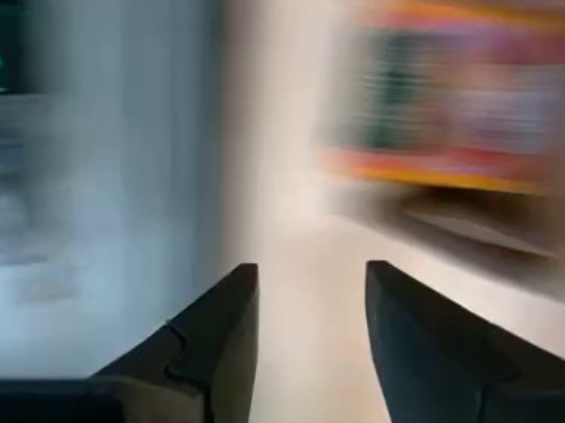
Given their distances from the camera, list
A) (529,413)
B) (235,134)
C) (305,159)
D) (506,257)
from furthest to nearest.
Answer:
(235,134) → (305,159) → (506,257) → (529,413)

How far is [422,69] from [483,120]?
0.028 metres

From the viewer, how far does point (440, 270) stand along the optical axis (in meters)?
0.240

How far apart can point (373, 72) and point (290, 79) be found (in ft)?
0.389

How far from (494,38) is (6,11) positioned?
93.49 inches

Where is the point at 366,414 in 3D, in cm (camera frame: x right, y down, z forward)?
(4.9, 12.1, 29.6)

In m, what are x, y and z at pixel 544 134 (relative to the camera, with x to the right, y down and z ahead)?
(0.087, -0.026, 0.166)

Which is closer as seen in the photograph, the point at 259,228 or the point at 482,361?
the point at 482,361

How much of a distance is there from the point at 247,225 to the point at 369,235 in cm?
9.9

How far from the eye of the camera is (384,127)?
0.574 ft

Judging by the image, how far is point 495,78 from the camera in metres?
0.160

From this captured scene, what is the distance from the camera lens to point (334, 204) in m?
0.279

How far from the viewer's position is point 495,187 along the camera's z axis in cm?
17.6

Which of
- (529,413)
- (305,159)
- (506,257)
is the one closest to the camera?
(529,413)

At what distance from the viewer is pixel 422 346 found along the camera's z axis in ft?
0.247

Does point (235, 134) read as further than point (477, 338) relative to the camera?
Yes

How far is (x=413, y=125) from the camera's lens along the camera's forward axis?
171mm

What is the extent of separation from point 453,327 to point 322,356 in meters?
0.249

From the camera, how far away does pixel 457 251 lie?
167 mm

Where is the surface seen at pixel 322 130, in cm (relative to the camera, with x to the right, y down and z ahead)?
(2.2, -4.5, 27.4)

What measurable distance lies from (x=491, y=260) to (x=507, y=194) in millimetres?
29

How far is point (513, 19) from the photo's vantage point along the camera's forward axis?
15.0 centimetres

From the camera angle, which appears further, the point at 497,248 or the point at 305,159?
the point at 305,159
